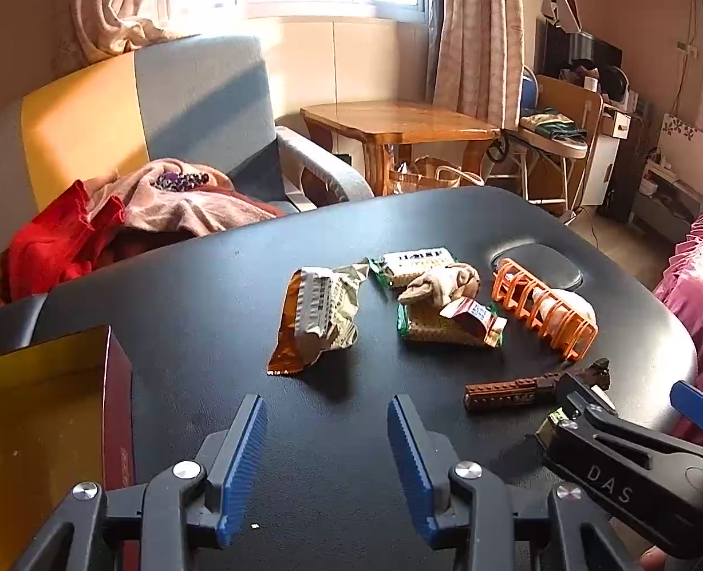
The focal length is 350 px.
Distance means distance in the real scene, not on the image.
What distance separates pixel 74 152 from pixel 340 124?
2.549 feet

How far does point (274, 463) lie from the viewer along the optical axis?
0.777ft

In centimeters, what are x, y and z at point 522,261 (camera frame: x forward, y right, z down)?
(46.7, 24.7, -3.8)

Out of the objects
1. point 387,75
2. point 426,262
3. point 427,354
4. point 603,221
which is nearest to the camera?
point 427,354

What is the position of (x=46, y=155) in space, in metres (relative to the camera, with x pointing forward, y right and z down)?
(0.654, -0.835, -0.388)

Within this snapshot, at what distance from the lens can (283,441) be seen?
0.25 meters

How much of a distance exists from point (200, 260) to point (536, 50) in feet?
7.26

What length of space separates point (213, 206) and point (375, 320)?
0.41 metres

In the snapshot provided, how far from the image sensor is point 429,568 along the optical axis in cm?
17.4

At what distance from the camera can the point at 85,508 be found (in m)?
0.05

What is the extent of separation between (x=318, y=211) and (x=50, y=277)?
54.3cm

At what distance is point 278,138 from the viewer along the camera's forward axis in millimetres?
961

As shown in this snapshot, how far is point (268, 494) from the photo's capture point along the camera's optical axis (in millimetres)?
216

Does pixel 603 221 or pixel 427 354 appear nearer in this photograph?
pixel 427 354

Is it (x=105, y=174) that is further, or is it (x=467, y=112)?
(x=467, y=112)

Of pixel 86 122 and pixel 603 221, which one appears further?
pixel 603 221

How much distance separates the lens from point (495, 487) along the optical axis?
70 mm

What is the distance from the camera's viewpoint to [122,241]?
568mm

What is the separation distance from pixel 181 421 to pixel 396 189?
0.97 metres

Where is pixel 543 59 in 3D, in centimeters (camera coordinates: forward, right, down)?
(156.8, 117.8, -138.0)

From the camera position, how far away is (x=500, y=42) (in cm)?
112.3

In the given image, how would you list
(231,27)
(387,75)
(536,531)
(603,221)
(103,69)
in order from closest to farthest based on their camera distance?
(536,531) < (103,69) < (231,27) < (387,75) < (603,221)

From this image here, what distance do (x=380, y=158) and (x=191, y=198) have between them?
54.1 cm
